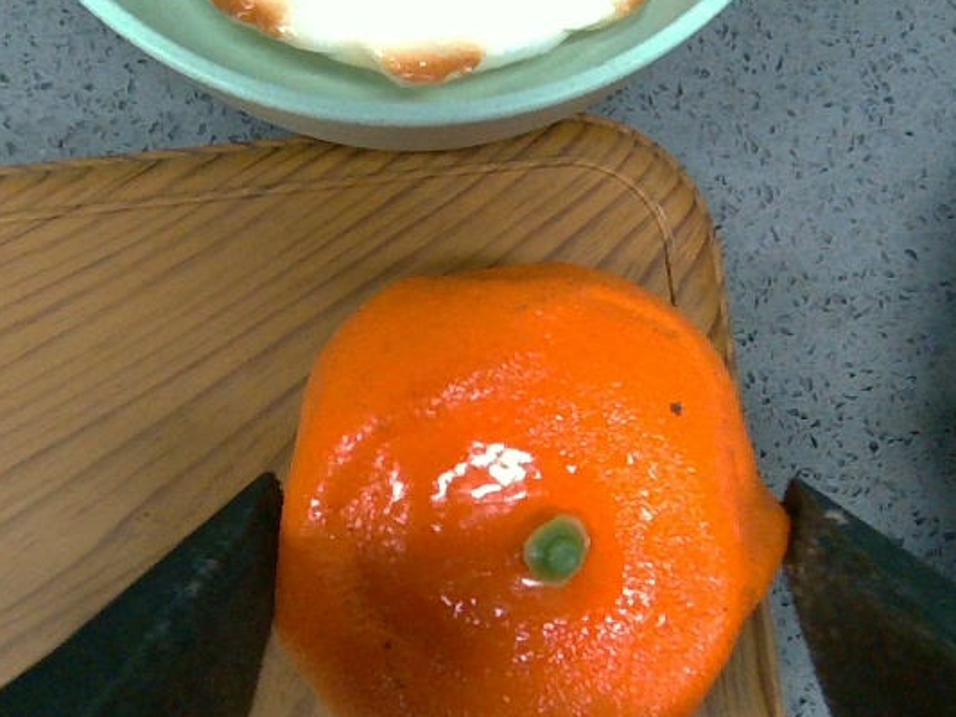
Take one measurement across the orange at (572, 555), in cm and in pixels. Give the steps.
Real size ≈ 6.0 cm
Edge pixels: (303, 402), (732, 646)
Size in pixels = √((732 - 303)² + (646 - 402)²) = 494 px
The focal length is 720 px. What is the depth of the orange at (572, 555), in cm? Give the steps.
Depth = focal length · real size / size in pixels = 720 · 6.0 / 494 = 8.7 cm
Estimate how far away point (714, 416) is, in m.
0.087
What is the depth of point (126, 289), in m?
0.140
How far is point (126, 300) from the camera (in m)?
0.140
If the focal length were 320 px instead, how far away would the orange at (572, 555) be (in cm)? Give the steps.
Depth = focal length · real size / size in pixels = 320 · 6.0 / 494 = 3.9 cm
